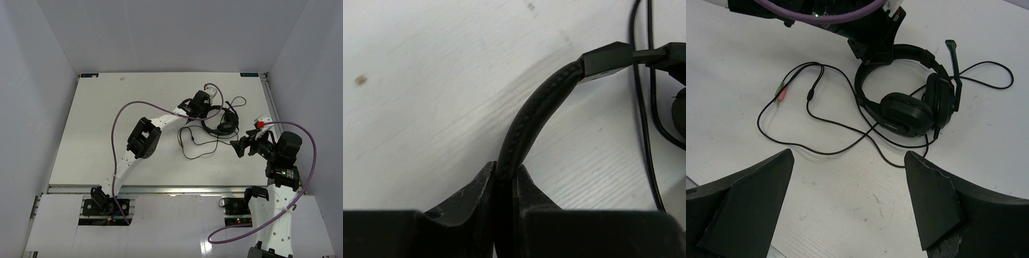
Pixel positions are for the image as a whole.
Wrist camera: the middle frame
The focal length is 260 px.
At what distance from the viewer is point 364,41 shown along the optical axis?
149mm

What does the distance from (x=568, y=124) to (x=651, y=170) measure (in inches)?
2.35

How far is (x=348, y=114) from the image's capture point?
14.6cm

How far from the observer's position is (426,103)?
15.0cm

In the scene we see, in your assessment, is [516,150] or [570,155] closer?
[516,150]

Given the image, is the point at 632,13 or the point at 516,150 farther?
the point at 632,13

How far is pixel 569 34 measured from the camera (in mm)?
159

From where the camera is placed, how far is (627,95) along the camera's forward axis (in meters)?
0.160

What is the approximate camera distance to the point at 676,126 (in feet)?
0.478

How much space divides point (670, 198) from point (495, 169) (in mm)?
116

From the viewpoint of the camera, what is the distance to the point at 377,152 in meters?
0.145

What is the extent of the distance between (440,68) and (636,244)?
144mm

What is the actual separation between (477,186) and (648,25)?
0.146 m

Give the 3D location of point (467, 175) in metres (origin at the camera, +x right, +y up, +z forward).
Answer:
(-0.028, -0.027, 0.149)

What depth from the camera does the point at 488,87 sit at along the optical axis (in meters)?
0.153

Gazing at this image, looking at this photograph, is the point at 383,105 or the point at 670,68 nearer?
the point at 670,68

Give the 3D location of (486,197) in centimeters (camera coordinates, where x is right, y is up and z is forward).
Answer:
(-1.0, -2.5, 9.1)
